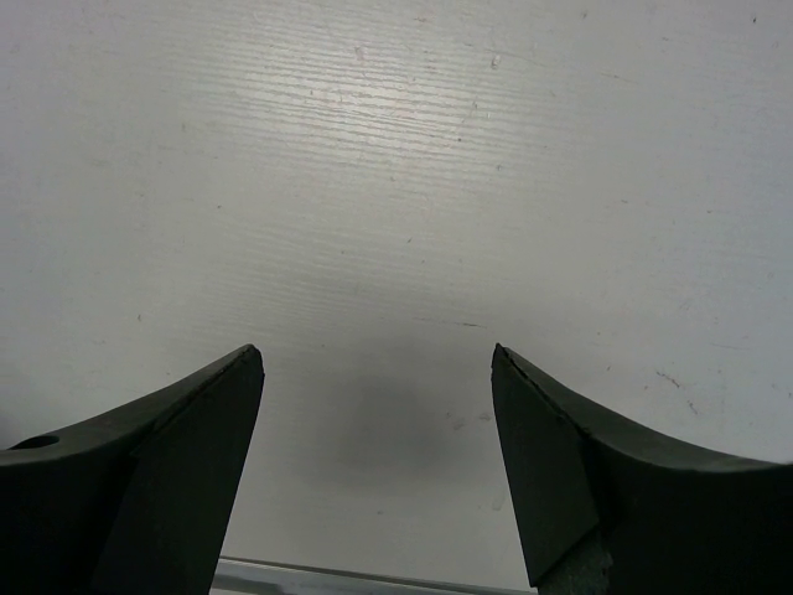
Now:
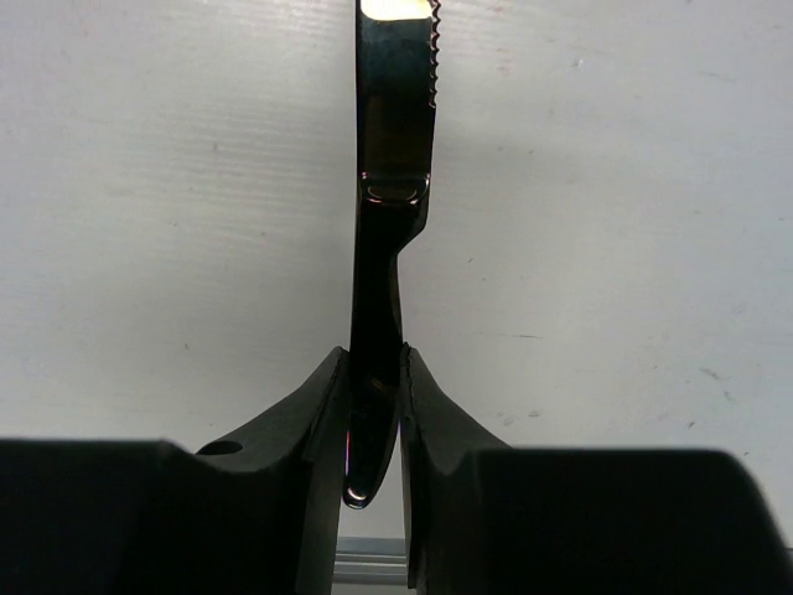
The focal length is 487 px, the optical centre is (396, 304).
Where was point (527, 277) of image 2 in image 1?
[465, 260]
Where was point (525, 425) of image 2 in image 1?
[477, 430]
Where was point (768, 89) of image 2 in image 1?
[669, 91]
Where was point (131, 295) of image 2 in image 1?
[95, 262]
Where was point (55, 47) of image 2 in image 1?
[64, 42]
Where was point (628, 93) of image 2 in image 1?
[543, 90]
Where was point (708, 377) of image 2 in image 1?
[667, 383]
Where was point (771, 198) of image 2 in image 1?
[693, 191]
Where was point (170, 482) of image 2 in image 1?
on the gripper
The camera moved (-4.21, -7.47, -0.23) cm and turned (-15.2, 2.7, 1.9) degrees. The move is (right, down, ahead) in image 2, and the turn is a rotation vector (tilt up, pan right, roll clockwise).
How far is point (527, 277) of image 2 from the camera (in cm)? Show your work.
Match in image 1: (465, 260)
Lens distortion: small
Without the rotation = (465, 260) rotated by (15.2, -2.7, -1.9) degrees = (441, 122)
Disparity in y = 122 - 277 = -155 px
Pixels from centre = 122 - 304 = -182 px
Depth = (focal length * move down - pixels from centre * move ahead) / disparity = (487 * (-7.47) - (-182) * (-0.23)) / (-155) = (-3637.89 - 41.86) / (-155) = -3679.75 / (-155) = 23.7 cm
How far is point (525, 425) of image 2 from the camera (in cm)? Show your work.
Match in image 1: (477, 430)
Lens distortion: small
Without the rotation = (477, 430) rotated by (15.2, -2.7, -1.9) degrees = (453, 295)
Disparity in y = 295 - 425 = -130 px
Pixels from centre = 295 - 304 = -9 px
Depth = (focal length * move down - pixels from centre * move ahead) / disparity = (487 * (-7.47) - (-9) * (-0.23)) / (-130) = (-3637.89 - 2.07) / (-130) = -3639.96 / (-130) = 28.0 cm
